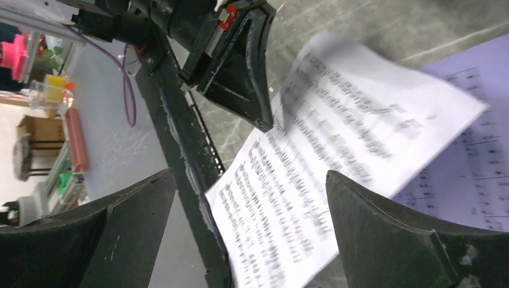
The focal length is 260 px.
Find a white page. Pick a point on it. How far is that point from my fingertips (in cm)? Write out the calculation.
Where the fingertips would meet: pixel (249, 175), depth ~ 14.9 cm
White page: pixel (370, 116), depth ~ 26.0 cm
Forward = object depth - fingertip depth = 26.0 - 14.9 = 11.1 cm
Right of the fingertips ~ 11.6 cm
Down from the fingertips ~ -4.5 cm
Straight-line distance = sqrt(forward**2 + right**2 + down**2) = sqrt(11.1**2 + 11.6**2 + (-4.5)**2) = 16.7 cm
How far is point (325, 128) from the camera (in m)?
0.289
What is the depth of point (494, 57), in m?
0.211
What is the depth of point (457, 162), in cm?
22.2
